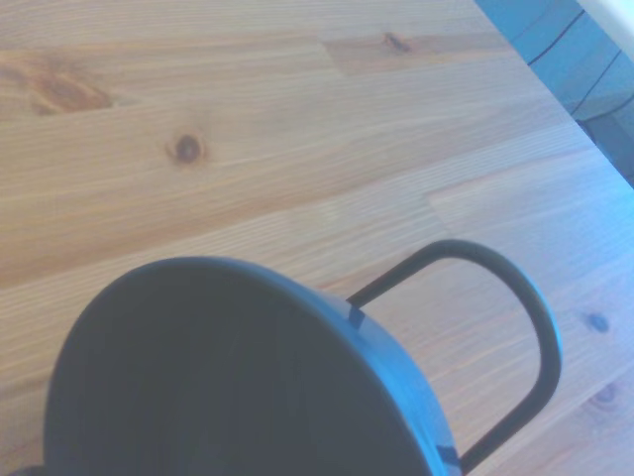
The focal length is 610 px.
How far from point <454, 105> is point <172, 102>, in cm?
19.3

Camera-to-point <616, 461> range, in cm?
29.7

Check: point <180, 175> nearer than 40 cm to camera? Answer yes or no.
yes

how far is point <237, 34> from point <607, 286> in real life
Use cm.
26.8

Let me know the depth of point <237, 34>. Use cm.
36.6

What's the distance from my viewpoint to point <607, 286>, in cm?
36.7

